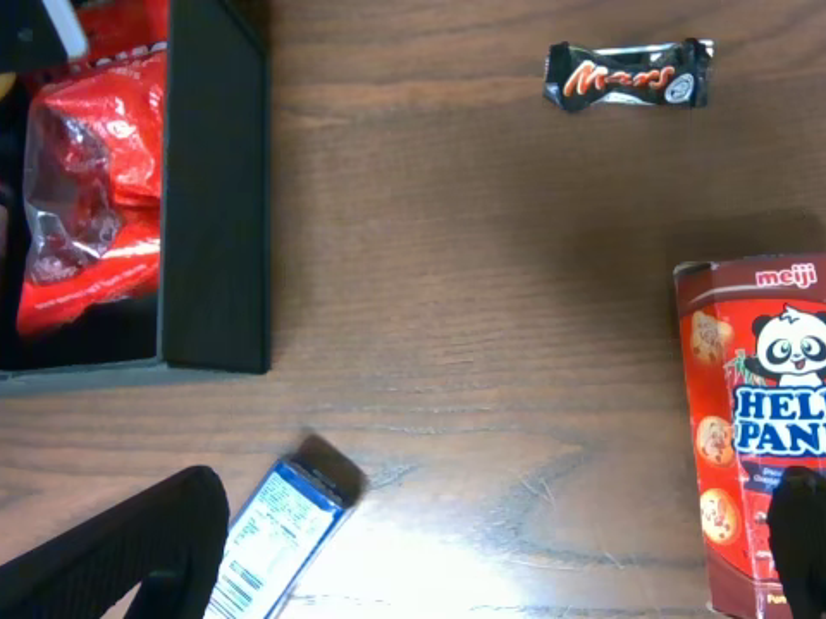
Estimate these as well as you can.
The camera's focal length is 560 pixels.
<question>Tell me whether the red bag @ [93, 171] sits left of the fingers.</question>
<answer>yes</answer>
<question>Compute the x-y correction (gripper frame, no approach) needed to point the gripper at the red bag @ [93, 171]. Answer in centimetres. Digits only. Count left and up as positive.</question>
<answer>[18.6, 2.2]</answer>
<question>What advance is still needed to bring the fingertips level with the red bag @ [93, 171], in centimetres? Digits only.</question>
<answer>18.4</answer>
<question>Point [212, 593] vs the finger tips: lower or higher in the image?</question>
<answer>lower</answer>
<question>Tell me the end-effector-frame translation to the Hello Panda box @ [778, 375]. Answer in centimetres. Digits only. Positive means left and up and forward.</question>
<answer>[-11.1, -4.5, 11.8]</answer>
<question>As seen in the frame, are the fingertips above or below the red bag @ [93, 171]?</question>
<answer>below</answer>
